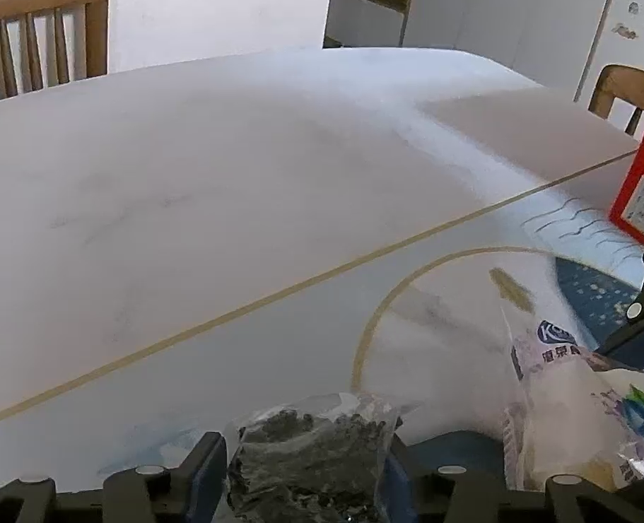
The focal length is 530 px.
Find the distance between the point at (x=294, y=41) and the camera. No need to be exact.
Roughly 128 cm.

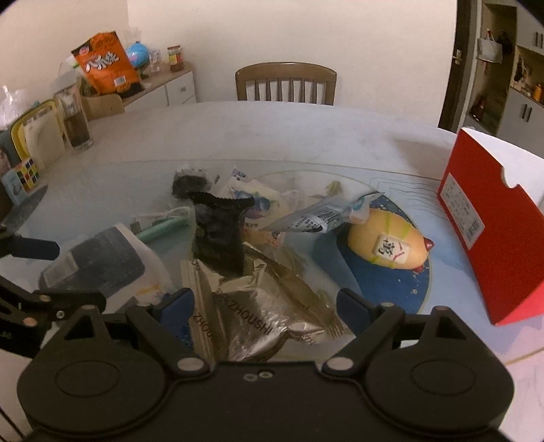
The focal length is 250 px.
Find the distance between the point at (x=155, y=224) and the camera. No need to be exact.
Roughly 27 cm.

